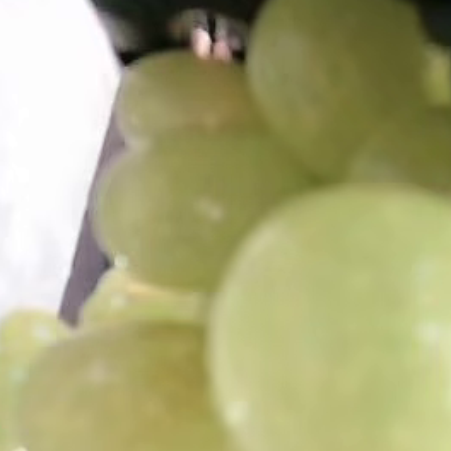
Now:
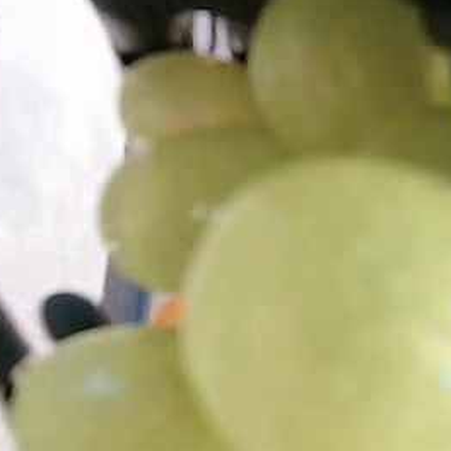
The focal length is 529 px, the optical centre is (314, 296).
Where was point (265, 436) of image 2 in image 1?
moved
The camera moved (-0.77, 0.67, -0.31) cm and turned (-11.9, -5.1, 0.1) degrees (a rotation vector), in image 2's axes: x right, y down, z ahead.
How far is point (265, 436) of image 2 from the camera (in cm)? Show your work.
In image 1: it moved, so can't triangulate
Estimated depth ≈ 5.5 cm
